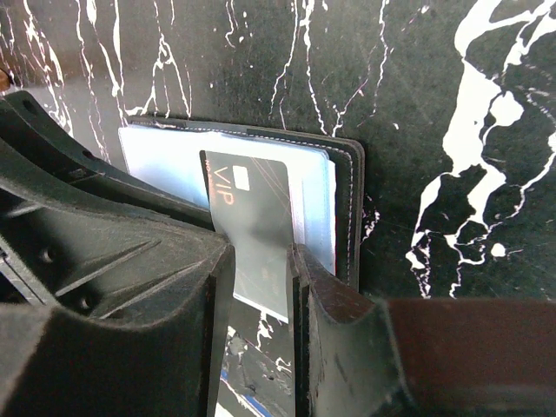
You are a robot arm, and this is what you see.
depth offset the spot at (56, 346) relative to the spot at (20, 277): -0.108 m.
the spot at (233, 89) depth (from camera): 0.154 m.
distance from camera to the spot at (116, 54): 0.203 m.
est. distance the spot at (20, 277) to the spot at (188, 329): 0.115 m.
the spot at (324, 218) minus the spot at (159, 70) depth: -0.046 m.
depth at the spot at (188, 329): 0.068 m.
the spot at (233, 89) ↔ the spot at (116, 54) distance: 0.099 m.
